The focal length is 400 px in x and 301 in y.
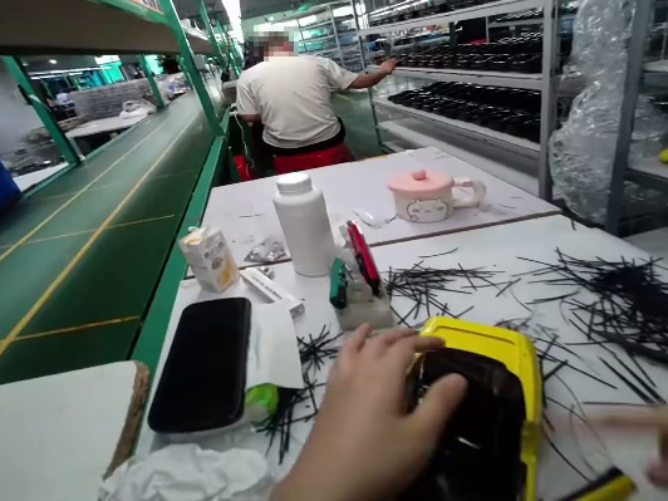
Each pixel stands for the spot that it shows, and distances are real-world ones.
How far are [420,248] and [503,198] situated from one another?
0.731 feet

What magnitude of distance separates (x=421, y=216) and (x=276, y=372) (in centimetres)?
39.5

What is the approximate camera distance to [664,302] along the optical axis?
1.586 feet

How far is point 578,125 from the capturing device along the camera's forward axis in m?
0.88

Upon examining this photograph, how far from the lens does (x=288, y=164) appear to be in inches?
69.57

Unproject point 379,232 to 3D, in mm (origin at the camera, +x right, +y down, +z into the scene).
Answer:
(74, -40, 689)

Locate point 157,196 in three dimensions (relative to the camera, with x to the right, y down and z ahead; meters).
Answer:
(-0.468, -0.179, 1.003)

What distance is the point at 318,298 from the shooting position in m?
0.54

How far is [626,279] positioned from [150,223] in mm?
802

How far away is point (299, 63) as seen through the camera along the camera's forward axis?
62.01 inches

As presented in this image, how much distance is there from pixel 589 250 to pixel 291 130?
1.39 metres

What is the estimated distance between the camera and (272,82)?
1.56 m

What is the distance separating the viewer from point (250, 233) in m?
0.74

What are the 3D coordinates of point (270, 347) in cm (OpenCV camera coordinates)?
(-6.7, 12.5, 44.1)

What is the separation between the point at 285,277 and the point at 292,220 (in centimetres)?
12.2

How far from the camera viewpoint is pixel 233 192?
37.91 inches

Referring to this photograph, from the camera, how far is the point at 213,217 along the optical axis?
83.0cm
